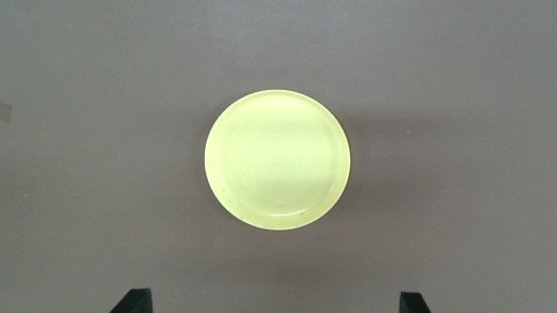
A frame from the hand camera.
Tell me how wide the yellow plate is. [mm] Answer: That'd be about 183 millimetres.
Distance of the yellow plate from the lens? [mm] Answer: Approximately 538 millimetres.
